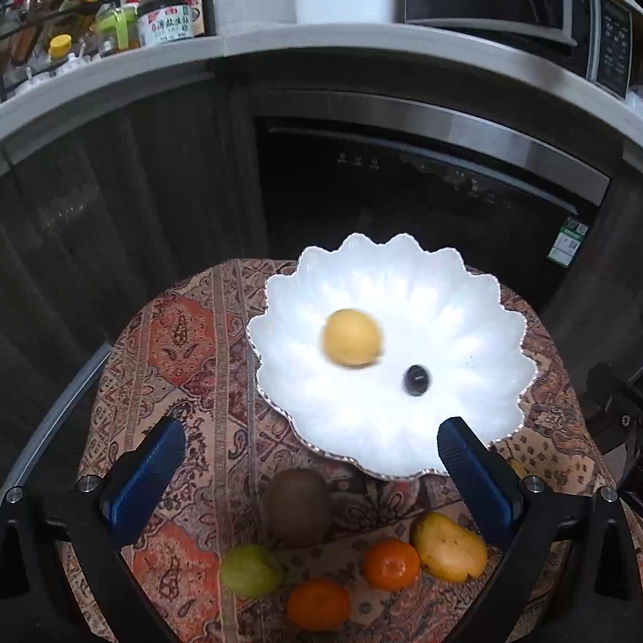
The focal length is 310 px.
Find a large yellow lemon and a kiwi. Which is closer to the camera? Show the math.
Large yellow lemon: at (352, 336), depth ≈ 30.1 cm
Kiwi: at (296, 496), depth ≈ 20.4 cm
Depths: 20.4 < 30.1
Closer to the camera: kiwi
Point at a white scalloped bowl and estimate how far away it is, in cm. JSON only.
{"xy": [441, 317], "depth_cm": 34.8}
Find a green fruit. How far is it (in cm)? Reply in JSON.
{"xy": [252, 571], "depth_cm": 17.2}
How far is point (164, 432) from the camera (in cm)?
9.1
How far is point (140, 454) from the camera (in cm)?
7.8
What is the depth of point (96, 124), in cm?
25.4
